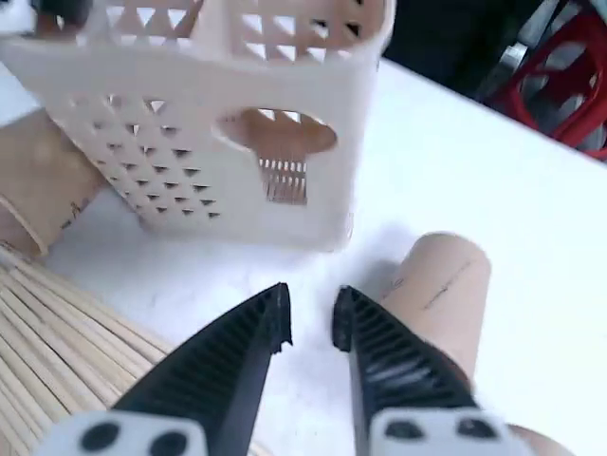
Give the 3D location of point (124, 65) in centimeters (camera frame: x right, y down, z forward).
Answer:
(-6.5, -5.6, 14.9)

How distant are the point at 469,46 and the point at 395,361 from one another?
65.2 centimetres

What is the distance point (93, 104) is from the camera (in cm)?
17.2

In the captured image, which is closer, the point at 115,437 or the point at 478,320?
the point at 115,437

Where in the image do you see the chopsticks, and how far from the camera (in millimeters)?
(56,351), 242 millimeters

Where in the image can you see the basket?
(237,123)

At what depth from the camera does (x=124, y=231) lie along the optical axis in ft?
0.927

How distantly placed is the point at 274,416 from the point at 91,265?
146mm

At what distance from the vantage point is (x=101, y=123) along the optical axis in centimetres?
18.3

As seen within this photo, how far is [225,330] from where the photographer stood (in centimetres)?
10.9

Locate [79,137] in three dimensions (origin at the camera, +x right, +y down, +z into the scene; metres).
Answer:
(-0.106, -0.041, 0.195)

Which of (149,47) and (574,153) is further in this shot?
(574,153)

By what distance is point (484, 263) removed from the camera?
0.860 ft

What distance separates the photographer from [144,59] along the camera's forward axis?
14.5cm

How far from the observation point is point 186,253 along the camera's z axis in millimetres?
285

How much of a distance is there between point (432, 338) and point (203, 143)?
0.480ft

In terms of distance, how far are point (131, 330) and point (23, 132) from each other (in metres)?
0.124

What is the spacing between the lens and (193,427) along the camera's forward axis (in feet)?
0.245

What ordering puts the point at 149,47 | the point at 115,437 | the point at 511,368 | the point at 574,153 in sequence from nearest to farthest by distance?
1. the point at 115,437
2. the point at 149,47
3. the point at 511,368
4. the point at 574,153
